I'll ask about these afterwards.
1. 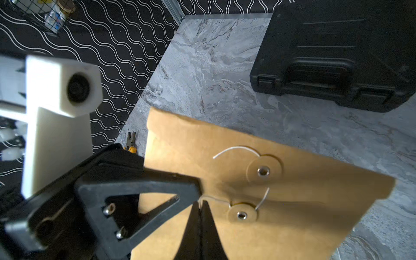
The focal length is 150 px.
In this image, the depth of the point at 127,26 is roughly 53.7 centimetres.
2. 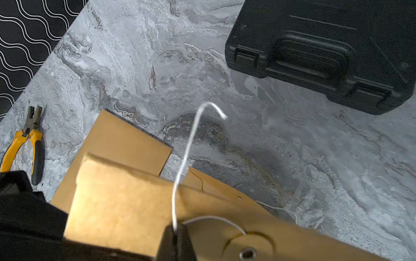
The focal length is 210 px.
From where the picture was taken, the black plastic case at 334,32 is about 31.4 centimetres away.
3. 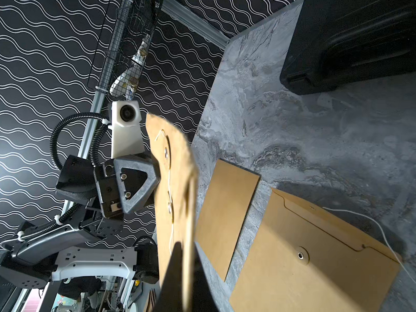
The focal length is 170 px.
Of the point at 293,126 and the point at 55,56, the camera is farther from the point at 55,56.
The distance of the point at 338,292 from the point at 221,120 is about 46.4 centimetres.
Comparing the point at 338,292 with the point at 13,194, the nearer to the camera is the point at 338,292.
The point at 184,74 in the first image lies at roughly 51.1 centimetres from the camera.
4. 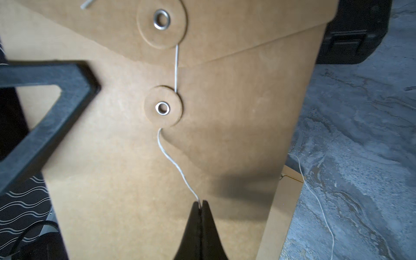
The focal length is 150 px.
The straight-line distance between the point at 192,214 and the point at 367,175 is 27.7 centimetres.
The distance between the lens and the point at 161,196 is 11.0 centimetres.
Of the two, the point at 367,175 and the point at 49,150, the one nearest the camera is the point at 49,150.
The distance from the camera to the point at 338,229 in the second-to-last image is 26.4 centimetres.
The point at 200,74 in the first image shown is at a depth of 47.7 centimetres.
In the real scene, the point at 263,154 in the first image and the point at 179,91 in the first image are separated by 43.5 centimetres, point to point.
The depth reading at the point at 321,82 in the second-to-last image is 29.9 centimetres.
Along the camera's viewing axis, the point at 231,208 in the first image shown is 11.3 centimetres out.
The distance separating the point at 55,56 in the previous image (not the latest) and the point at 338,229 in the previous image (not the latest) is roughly 83.1 centimetres.
